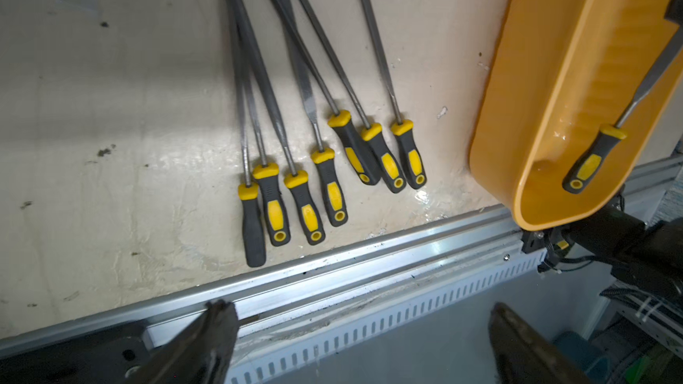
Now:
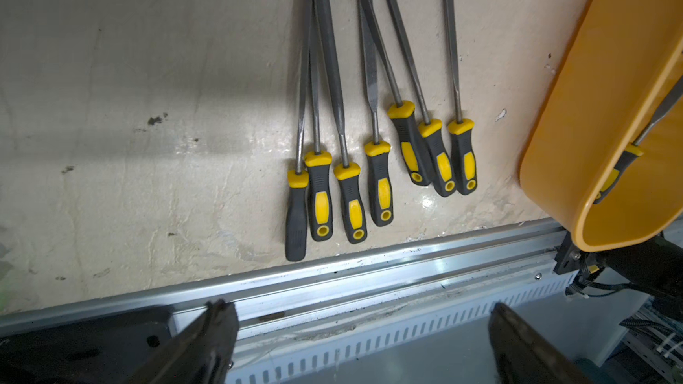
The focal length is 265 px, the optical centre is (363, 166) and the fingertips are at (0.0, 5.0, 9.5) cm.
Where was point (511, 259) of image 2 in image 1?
[477, 244]
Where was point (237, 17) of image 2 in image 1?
[169, 52]
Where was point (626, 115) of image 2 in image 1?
[541, 103]
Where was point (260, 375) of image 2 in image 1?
[242, 377]
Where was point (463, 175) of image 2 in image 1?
[410, 172]
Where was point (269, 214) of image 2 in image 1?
[228, 225]
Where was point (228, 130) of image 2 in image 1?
[176, 153]
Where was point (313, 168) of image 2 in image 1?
[262, 180]
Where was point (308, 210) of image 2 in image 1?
[264, 218]
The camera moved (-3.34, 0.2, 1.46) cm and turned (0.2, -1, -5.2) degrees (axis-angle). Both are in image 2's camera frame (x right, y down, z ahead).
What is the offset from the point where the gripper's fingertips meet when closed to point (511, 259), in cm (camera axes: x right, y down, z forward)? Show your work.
Match in image 1: (477, 244)
Lens distortion: small
Without the rotation = (477, 244) rotated by (-0.2, 1, 5.2) degrees = (475, 256)
Disparity in x = 475 − 511 = -36 px
Pixels from centre = 475 − 363 = 112 px
Depth = (focal length × move right − pixels from centre × move ahead) / disparity = (265 × (-3.34) − 112 × 1.46) / (-36) = (-885.1 − 163.52) / (-36) = -1048.62 / (-36) = 29.1 cm
Right of the camera ≈ 16.4 cm
Down from the camera ≈ 9.6 cm
From the fingertips = (right, down, depth) − fingertips = (16.4, 9.6, 29.1) − (0.0, 5.0, 9.5) = (16.4, 4.6, 19.6) cm
Between the fingers? no
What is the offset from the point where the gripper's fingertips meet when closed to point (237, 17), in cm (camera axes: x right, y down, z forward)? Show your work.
Match in image 1: (169, 52)
Lens distortion: small
Without the rotation = (169, 52) rotated by (-0.2, 1, 5.2) degrees = (187, 38)
Disparity in x = 187 − 237 = -50 px
Pixels from centre = 187 − 363 = -176 px
Depth = (focal length × move right − pixels from centre × move ahead) / disparity = (265 × (-3.34) − (-176) × 1.46) / (-50) = (-885.1 − (-256.96)) / (-50) = -628.14 / (-50) = 12.6 cm
Right of the camera ≈ -6.0 cm
Down from the camera ≈ -6.7 cm
From the fingertips = (right, down, depth) − fingertips = (-6.0, -6.7, 12.6) − (0.0, 5.0, 9.5) = (-6.0, -11.7, 3.1) cm
Between the fingers? no
